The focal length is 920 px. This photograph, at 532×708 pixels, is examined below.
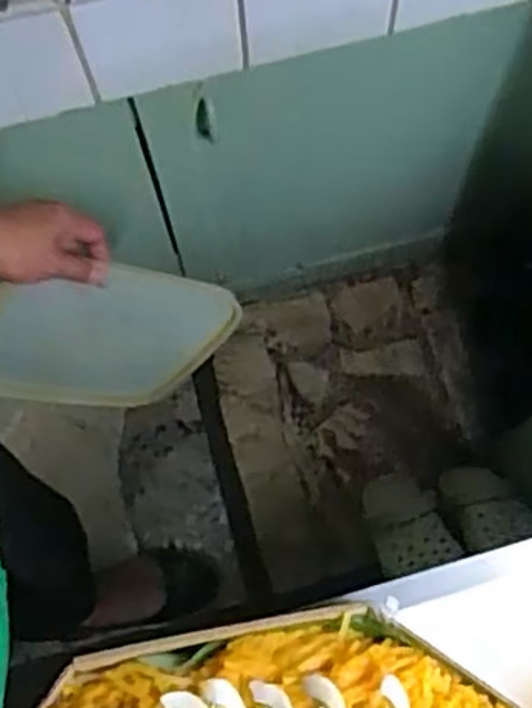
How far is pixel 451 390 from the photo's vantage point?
4.497 feet

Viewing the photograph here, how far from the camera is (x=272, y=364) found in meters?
1.361

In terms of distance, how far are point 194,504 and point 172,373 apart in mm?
480

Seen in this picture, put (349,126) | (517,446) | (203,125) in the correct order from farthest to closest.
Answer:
(517,446)
(349,126)
(203,125)

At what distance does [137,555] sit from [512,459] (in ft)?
1.765

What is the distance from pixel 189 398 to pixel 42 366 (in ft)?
1.733

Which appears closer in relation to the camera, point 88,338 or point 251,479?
point 88,338

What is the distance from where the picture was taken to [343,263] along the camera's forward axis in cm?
136.1

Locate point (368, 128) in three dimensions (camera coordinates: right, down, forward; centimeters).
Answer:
(11.3, -24.9, 102.5)

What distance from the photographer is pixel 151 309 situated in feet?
2.528

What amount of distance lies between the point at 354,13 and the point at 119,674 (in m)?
0.469

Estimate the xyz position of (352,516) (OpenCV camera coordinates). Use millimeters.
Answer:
(123, 232, 1291)

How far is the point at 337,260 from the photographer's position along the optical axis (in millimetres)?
1350

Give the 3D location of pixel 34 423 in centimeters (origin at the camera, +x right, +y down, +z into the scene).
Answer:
(-33.7, 10.1, 134.4)

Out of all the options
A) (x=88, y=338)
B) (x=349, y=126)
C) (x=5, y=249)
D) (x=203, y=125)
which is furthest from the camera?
(x=349, y=126)

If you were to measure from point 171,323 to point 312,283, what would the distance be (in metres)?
0.634

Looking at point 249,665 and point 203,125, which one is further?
point 203,125

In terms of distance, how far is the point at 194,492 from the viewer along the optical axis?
1301 mm

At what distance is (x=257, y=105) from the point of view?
36.60 inches

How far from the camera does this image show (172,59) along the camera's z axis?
677mm

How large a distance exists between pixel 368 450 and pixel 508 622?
771mm

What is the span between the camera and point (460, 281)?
4.487 feet

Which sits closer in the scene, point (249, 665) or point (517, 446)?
point (249, 665)
